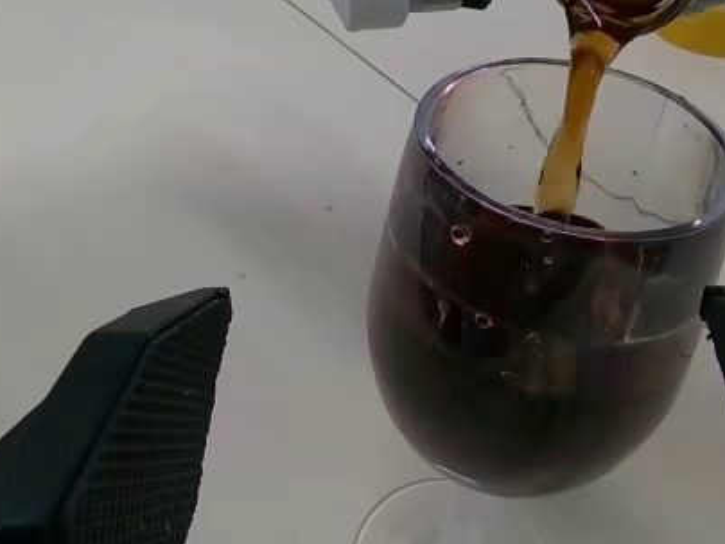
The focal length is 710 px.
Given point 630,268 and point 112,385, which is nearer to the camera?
point 112,385

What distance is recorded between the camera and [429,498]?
10.47 inches

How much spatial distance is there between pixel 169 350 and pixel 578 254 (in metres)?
0.071

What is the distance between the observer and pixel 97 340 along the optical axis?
0.078m

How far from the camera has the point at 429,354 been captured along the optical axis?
14.2cm

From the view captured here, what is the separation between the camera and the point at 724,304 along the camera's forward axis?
0.314 ft

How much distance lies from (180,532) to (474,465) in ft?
0.268

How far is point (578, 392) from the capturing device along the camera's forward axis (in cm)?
13.2

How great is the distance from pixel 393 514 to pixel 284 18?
41.5cm

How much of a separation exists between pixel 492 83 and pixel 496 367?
6.1 centimetres

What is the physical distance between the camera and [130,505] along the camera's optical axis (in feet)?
0.225

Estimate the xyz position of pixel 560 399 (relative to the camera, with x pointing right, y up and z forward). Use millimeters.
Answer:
(38, -24, 133)

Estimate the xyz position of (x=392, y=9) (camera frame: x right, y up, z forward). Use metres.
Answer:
(0.007, 0.063, 0.166)

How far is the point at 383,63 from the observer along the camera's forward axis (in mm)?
506

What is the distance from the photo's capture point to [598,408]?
135mm

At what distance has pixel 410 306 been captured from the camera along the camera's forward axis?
0.472 ft

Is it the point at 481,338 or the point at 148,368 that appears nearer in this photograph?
the point at 148,368

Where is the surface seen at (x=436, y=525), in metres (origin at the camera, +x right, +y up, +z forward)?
(0.028, -0.092, 0.259)

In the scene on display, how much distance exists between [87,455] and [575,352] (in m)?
0.091
